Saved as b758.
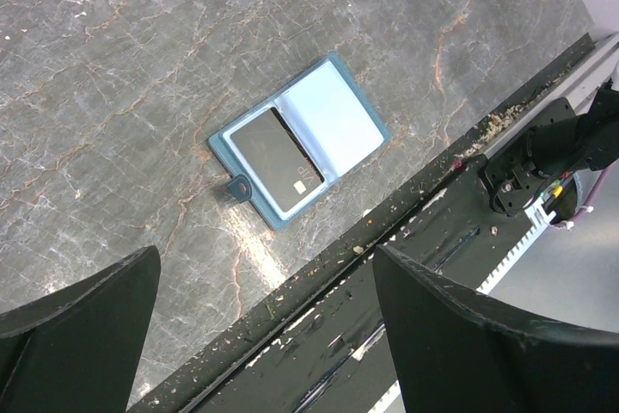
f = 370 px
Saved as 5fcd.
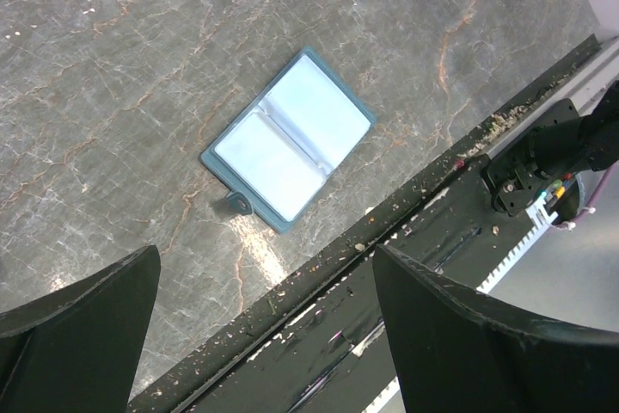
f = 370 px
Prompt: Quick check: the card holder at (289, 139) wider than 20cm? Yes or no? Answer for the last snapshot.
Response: No

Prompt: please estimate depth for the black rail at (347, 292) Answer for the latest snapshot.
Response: Approximately 36.5cm

